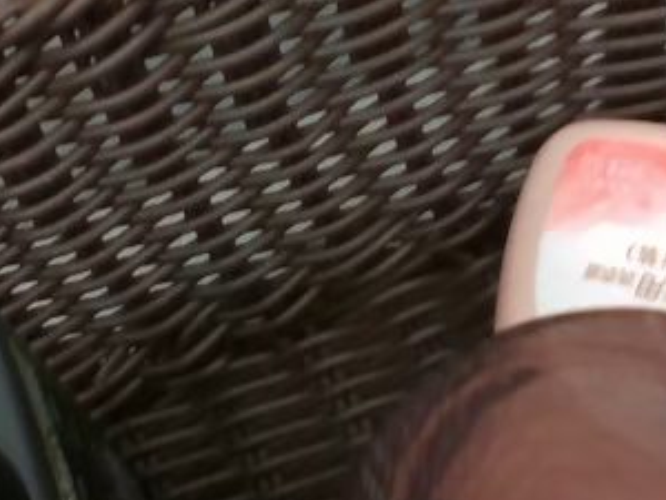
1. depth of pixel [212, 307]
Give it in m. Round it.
0.27m
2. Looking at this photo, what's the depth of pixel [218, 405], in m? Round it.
0.27m
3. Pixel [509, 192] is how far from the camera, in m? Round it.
0.27m
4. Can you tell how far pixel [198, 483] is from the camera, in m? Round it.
0.27m
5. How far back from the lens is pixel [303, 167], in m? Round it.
0.25m
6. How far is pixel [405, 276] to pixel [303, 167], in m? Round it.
0.04m
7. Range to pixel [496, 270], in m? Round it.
0.27m
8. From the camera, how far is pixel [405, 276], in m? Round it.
0.27m
